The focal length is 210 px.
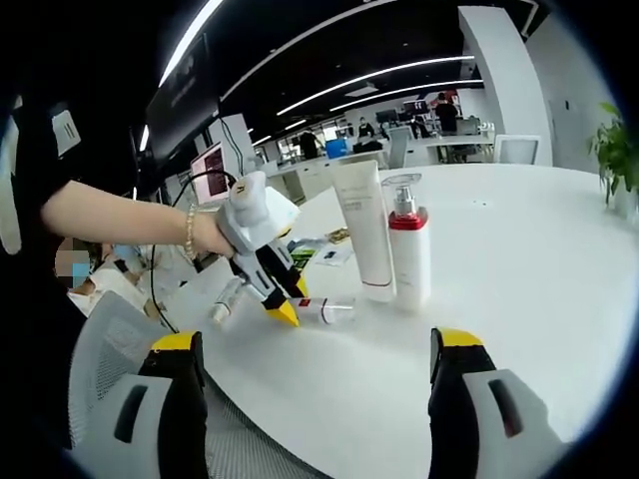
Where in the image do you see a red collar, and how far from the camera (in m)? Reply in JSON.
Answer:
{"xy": [407, 222], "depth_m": 0.189}

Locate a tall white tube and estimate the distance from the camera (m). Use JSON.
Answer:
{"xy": [361, 230], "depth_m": 0.240}

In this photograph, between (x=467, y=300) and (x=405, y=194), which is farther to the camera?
(x=467, y=300)

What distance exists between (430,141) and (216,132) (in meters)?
4.29

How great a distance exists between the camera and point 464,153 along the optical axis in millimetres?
2416

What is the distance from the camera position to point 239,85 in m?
3.01

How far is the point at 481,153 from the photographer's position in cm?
224.4

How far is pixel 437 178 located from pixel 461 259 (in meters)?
0.56

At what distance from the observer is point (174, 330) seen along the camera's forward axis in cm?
34.7

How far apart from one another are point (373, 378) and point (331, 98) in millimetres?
6133

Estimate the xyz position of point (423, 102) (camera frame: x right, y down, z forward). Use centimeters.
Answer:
(257.0, -330.8, 377.2)

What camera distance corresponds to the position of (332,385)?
0.19m

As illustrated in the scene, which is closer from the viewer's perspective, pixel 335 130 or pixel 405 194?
pixel 405 194

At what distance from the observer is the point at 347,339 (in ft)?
0.79

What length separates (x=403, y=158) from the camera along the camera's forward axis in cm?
184.1

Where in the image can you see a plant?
(614,150)

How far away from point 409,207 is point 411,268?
2.64 inches

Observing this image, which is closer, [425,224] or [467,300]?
[425,224]

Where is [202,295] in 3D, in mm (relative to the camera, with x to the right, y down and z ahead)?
(-280, 137, 452)

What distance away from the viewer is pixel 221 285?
0.47 m
